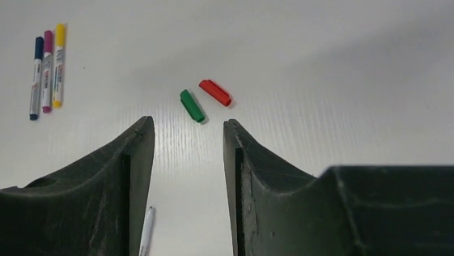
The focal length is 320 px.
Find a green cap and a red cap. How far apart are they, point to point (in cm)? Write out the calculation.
Green cap: at (188, 101), depth ~ 36.5 cm
Red cap: at (208, 85), depth ~ 36.3 cm
Offset across the image ~ 2.9 cm
Depth offset = 36.5 - 36.3 = 0.2 cm
Straight-line distance = sqrt(offset across the image**2 + depth offset**2) = sqrt(2.9**2 + 0.2**2) = 2.9 cm
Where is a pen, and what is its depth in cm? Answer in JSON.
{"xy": [39, 42], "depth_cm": 51.3}
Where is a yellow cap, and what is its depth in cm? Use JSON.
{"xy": [61, 28], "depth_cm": 50.8}
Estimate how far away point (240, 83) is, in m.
0.358
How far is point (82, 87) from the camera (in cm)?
45.1
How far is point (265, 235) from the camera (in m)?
0.067
